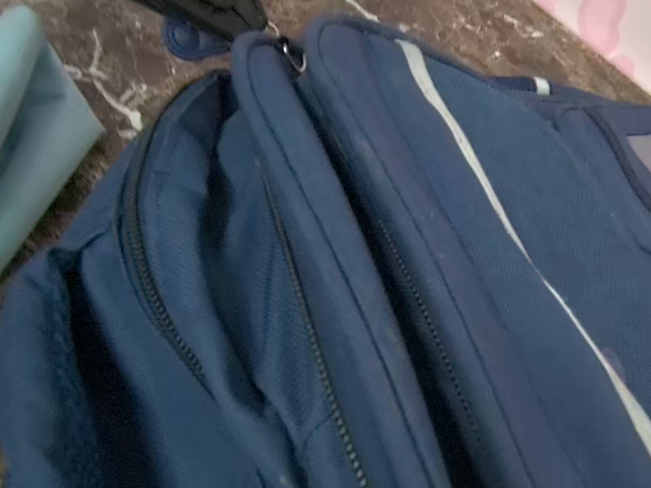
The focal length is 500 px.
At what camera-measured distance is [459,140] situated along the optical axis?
0.586ft

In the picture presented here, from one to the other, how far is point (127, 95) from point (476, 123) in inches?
10.12

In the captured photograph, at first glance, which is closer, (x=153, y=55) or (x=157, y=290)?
(x=157, y=290)

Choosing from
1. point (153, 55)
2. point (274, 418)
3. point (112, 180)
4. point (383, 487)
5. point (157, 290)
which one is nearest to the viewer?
point (383, 487)

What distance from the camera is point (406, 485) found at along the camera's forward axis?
8.0cm

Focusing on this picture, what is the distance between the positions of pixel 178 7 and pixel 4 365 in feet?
0.380

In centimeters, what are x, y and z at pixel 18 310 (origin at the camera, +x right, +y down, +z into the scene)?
(-7.7, 1.8, 15.9)

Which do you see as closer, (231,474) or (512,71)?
(231,474)

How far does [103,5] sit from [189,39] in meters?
0.270

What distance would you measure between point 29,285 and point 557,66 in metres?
0.461

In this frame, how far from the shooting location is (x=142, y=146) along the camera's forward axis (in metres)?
0.176

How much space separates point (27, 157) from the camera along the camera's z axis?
0.310m

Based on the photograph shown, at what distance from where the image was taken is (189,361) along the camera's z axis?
5.28 inches

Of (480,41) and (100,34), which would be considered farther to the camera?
(480,41)

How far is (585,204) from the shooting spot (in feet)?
0.671

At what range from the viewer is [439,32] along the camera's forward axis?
18.76 inches

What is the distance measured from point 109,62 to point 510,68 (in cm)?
31.1

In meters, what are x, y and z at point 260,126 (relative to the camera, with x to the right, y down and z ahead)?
(-0.013, -0.025, 0.130)

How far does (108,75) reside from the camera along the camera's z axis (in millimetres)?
399

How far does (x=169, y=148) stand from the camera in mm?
171

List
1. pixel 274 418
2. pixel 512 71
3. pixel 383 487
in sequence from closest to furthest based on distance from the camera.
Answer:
pixel 383 487, pixel 274 418, pixel 512 71

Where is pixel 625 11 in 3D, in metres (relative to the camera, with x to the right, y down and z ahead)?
(0.310, -0.229, 0.488)

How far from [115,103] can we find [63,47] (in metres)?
0.061
